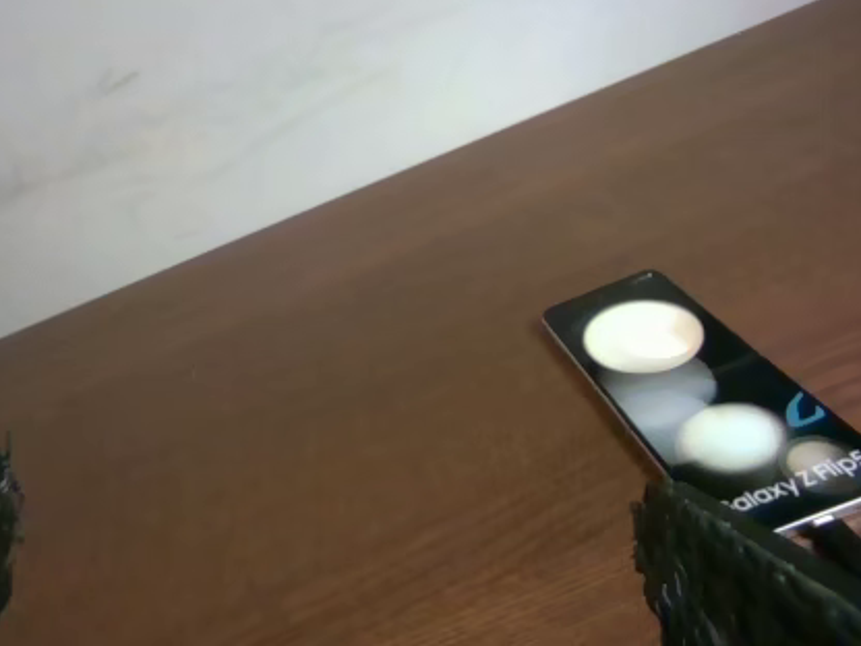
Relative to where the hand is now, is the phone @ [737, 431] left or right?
right
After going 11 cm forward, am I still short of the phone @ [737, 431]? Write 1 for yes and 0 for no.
1
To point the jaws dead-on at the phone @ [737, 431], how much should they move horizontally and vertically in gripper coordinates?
right 16.6 cm, then down 10.8 cm
